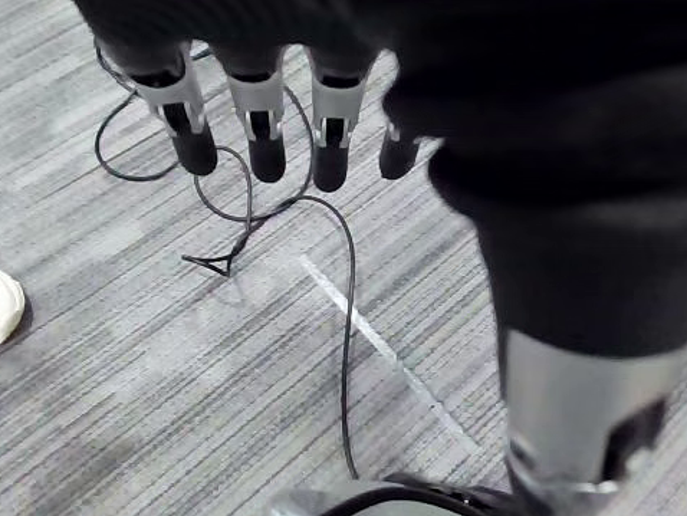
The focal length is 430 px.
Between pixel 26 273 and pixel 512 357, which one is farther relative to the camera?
pixel 26 273

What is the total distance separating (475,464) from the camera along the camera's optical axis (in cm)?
47.2

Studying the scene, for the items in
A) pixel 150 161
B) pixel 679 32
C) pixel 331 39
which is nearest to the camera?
pixel 679 32

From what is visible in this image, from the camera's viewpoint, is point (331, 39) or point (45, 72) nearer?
point (331, 39)

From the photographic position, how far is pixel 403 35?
0.09 m

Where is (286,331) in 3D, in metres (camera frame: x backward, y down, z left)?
(-0.533, 0.089, 0.071)

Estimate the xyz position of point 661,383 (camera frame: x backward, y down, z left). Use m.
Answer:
(-0.124, 0.034, -0.087)

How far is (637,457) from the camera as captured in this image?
147 mm

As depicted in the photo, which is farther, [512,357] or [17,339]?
[17,339]

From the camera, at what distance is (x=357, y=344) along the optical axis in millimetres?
525

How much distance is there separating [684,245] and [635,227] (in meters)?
0.01

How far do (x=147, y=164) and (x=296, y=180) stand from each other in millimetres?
228

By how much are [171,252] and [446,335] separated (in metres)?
0.37

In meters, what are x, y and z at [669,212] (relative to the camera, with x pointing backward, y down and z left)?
(-0.089, -0.009, -0.064)

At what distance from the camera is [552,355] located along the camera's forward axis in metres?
0.13

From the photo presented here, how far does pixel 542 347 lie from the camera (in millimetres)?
127

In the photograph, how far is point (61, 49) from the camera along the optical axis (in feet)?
2.40

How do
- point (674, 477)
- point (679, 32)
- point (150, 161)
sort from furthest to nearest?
point (150, 161)
point (674, 477)
point (679, 32)

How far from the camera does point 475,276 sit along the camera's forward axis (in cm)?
55.4

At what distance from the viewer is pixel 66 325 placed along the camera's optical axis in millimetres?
539

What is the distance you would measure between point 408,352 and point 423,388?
0.04m

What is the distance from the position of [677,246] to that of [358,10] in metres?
0.08

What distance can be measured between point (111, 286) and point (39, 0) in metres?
0.61
